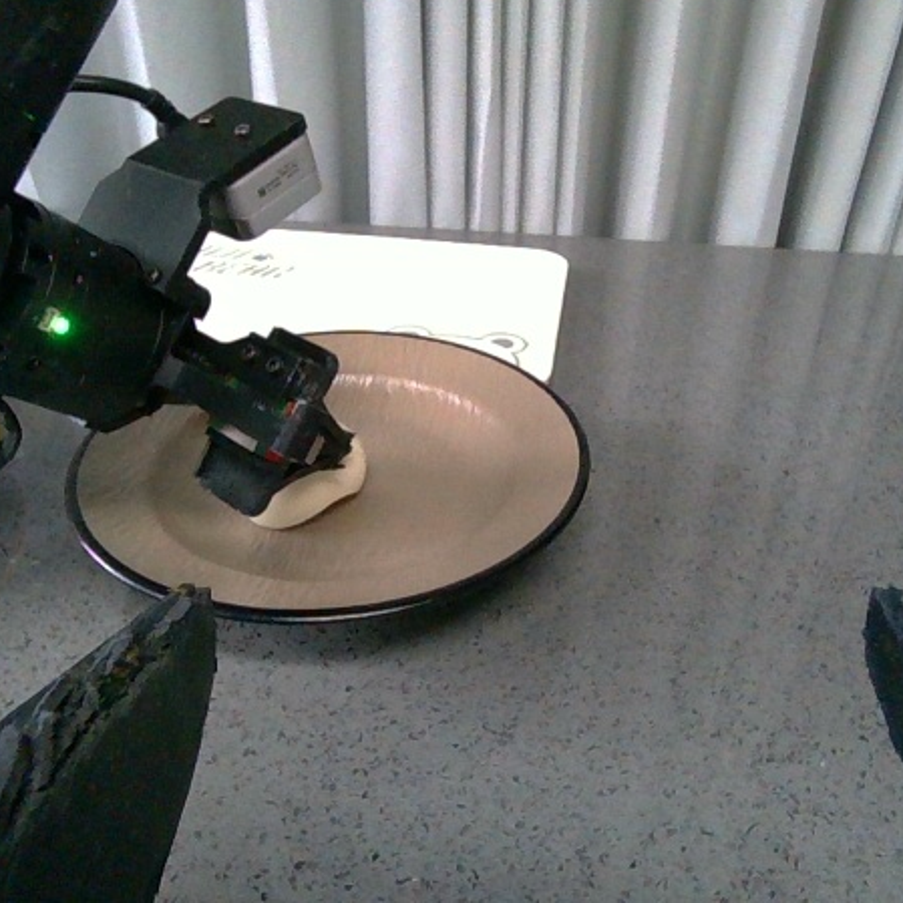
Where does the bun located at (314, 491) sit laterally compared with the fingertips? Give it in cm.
Estimate: 7.0 centimeters to the left.
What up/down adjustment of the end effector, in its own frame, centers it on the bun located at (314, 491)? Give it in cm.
Go 12.2 centimeters down.
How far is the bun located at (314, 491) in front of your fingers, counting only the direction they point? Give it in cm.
About 20.3 centimeters.
